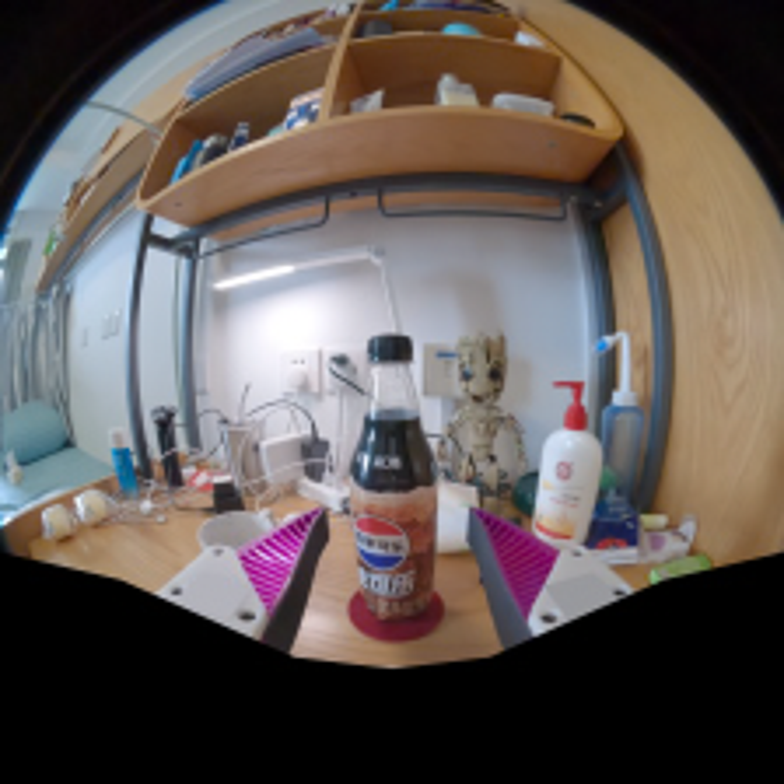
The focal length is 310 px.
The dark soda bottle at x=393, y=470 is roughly 5.3 centimeters across.
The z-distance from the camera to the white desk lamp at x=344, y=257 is 46.5 centimeters.
